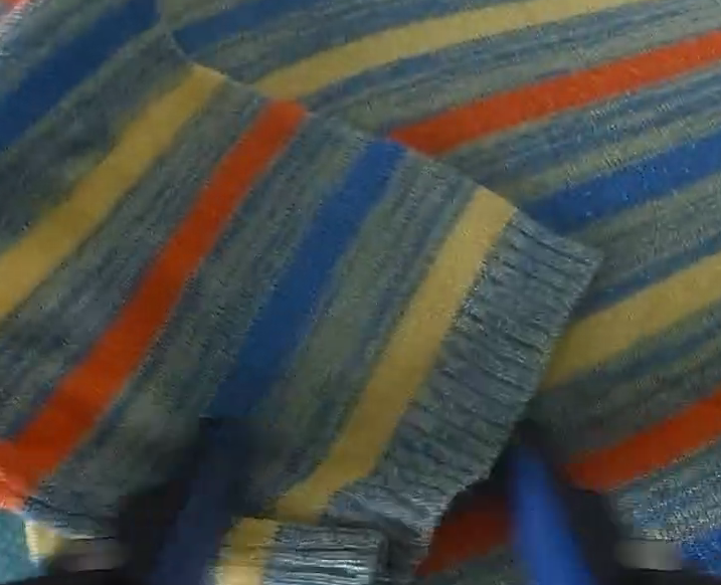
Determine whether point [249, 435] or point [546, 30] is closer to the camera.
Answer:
point [249, 435]
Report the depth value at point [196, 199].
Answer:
approx. 0.113 m
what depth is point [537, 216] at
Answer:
approx. 0.116 m
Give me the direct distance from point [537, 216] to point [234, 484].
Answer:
approx. 0.074 m
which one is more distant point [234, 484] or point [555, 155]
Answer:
point [555, 155]
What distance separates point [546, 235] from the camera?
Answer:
approx. 0.112 m
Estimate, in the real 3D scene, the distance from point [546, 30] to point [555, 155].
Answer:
approx. 0.038 m
